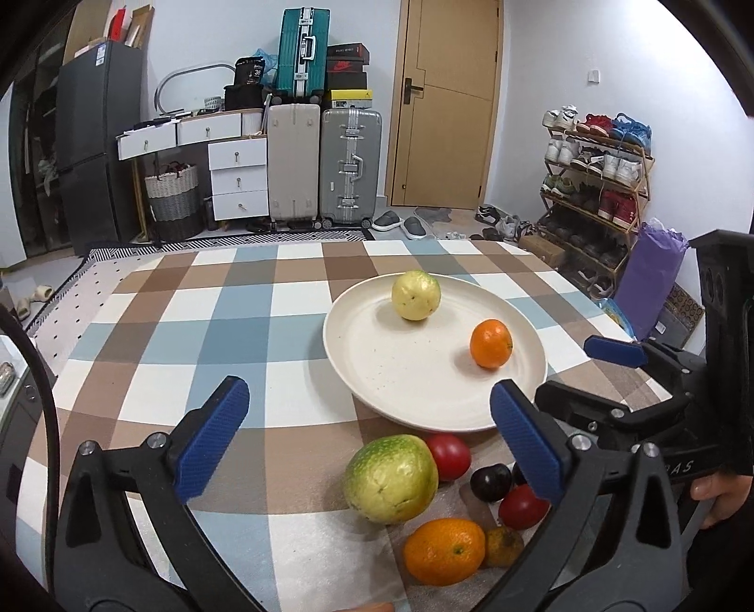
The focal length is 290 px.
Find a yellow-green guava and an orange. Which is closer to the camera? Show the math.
Yellow-green guava: at (416, 295), depth: about 27.7 cm
Orange: at (490, 343), depth: about 23.7 cm
Compare the depths: 23.7 < 27.7
Answer: orange
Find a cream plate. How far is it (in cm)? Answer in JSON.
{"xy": [400, 372], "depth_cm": 24.3}
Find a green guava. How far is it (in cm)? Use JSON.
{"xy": [389, 479], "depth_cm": 13.1}
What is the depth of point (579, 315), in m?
0.37
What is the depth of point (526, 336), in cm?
26.8
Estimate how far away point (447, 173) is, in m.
2.38
